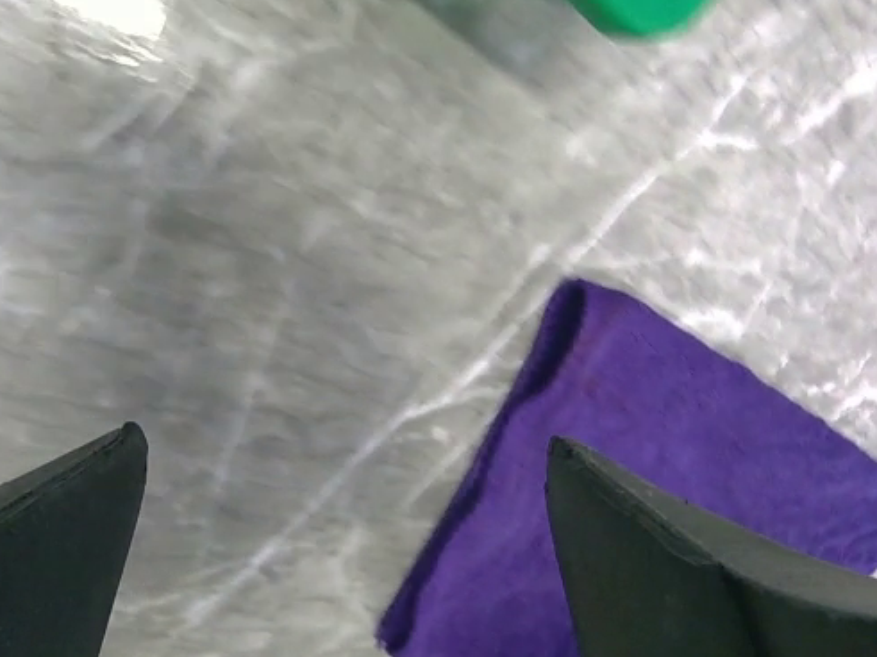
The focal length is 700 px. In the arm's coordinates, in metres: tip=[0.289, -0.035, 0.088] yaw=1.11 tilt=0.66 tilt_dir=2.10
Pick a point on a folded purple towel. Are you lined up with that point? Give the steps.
Folded purple towel: pixel (663, 415)
Going straight down, the gripper lands at: (254, 342)
Offset right in the image ≈ 0.168 m
Offset up in the image ≈ -0.047 m
Image right, in the arm's axes = (cos(yaw), sin(yaw)) = (cos(1.11), sin(1.11)) = (0.445, 0.896)
Image up, in the arm's axes = (-sin(yaw), cos(yaw)) = (-0.896, 0.445)
Move = offset right × image right + offset up × image up = 0.168 × (0.445, 0.896) + (-0.047) × (-0.896, 0.445) = (0.117, 0.130) m
New position = tip + move = (0.289, -0.035) + (0.117, 0.130) = (0.406, 0.095) m
Length of the move = √(0.117² + 0.130²) = 0.175 m
Lined up (within 0.02 m)? 0.175 ≥ 0.02, so no
